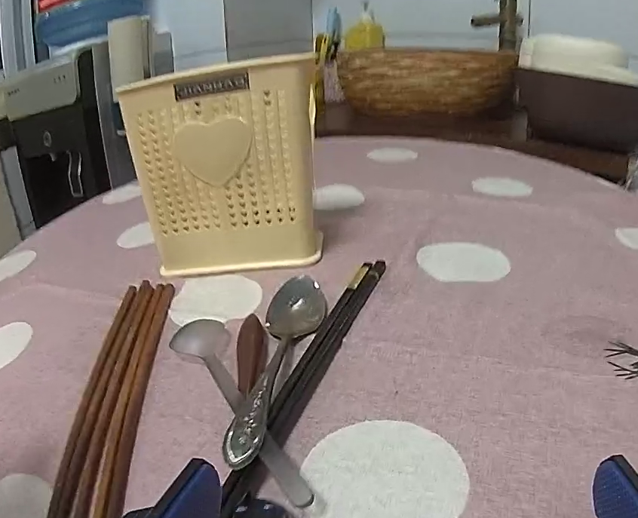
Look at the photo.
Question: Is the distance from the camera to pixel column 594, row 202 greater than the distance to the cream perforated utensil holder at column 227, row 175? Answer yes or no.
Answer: Yes

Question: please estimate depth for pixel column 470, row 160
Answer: 58.7 cm

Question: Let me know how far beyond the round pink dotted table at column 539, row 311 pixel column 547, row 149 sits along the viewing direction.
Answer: 41.3 cm

